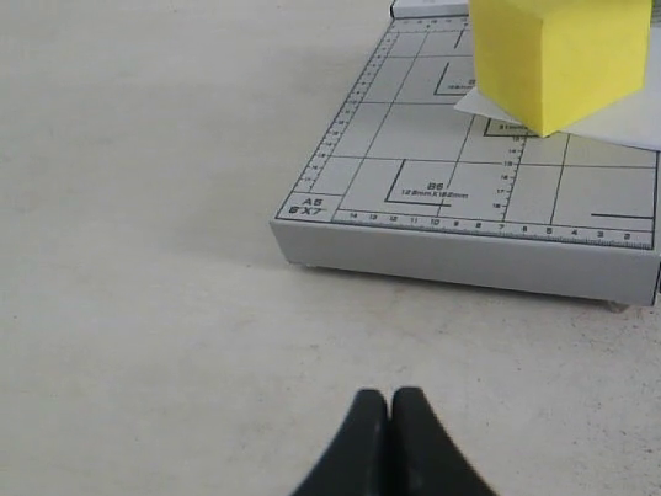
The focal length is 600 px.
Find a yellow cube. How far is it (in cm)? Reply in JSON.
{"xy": [554, 60], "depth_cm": 27.2}
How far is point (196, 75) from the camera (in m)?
0.513
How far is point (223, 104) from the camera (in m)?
0.469
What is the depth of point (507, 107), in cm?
31.5
